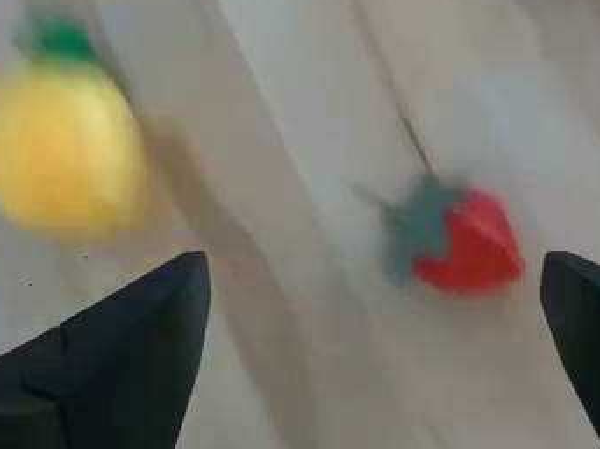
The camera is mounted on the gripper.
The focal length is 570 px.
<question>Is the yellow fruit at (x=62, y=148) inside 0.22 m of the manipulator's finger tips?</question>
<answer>Yes.</answer>
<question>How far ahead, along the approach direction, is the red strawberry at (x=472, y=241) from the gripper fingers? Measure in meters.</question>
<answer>~0.042 m.</answer>
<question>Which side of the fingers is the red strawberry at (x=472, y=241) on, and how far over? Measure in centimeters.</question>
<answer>2.5 cm to the right.</answer>
